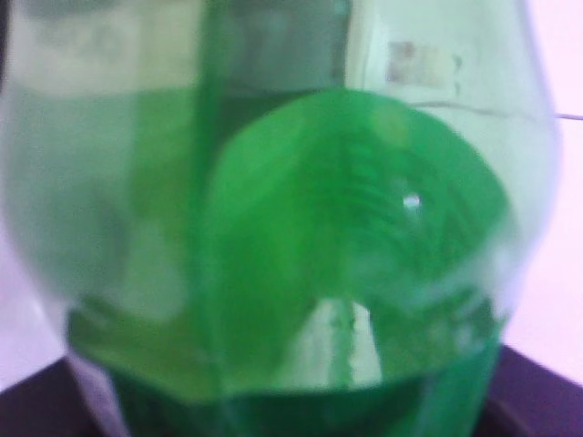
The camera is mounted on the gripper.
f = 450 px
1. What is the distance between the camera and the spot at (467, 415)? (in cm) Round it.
6 cm
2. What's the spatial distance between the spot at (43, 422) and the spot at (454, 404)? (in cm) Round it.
6 cm
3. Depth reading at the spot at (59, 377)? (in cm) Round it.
7 cm
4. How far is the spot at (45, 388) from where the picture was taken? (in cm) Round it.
7 cm
